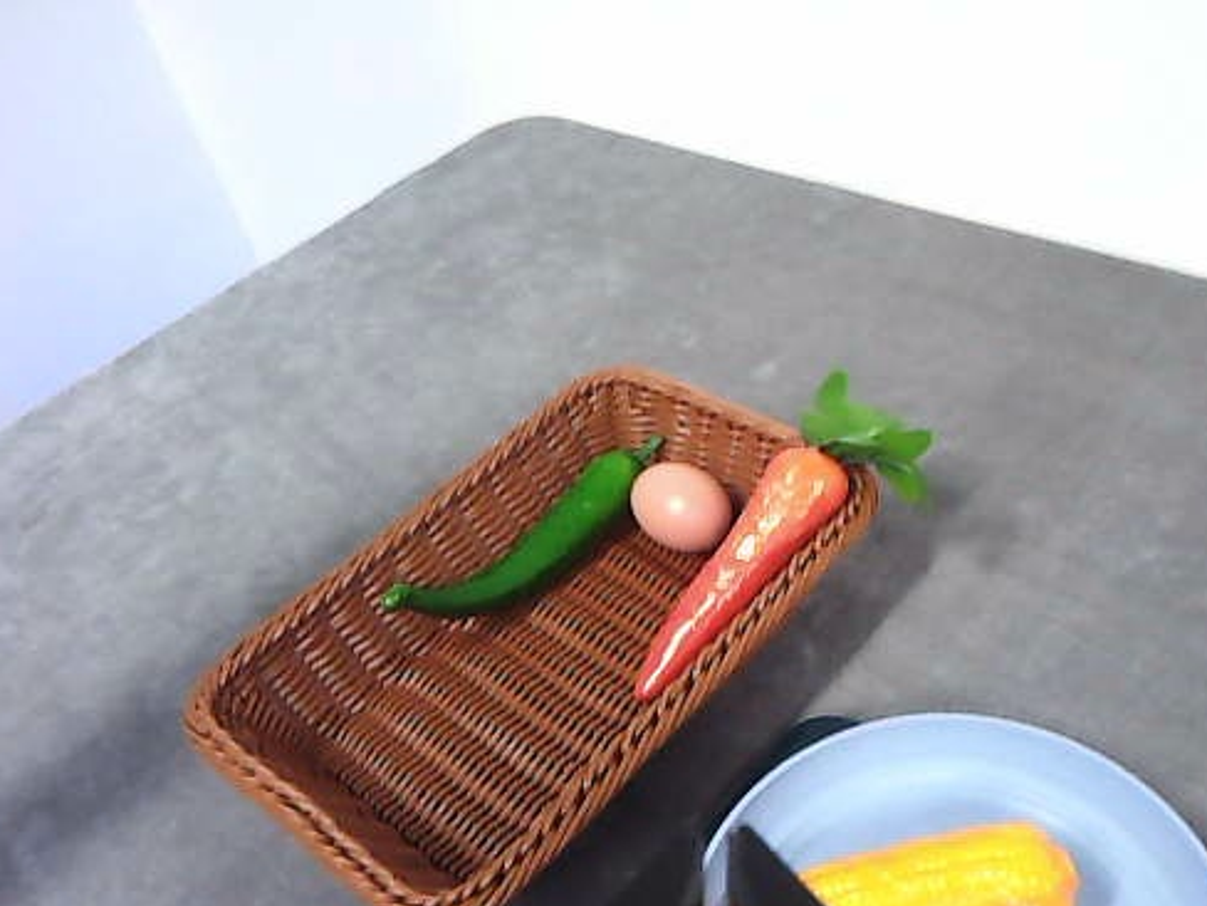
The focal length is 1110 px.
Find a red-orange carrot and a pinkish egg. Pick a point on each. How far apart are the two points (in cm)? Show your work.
Red-orange carrot: pixel (802, 483), depth ≈ 49.8 cm
Pinkish egg: pixel (681, 506), depth ≈ 54.6 cm
Gap across the image ≈ 5.6 cm
Depth gap = 54.6 − 49.8 = 4.8 cm
Total distance = √(gap across the image² + depth gap²) = √(5.6² + 4.8²) = 7.4 cm
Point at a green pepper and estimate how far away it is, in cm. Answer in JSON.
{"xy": [560, 538], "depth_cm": 56.3}
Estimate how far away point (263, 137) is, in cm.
123.8
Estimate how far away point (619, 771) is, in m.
0.43
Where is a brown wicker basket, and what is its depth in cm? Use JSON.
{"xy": [434, 753], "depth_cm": 51.4}
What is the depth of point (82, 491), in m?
0.71
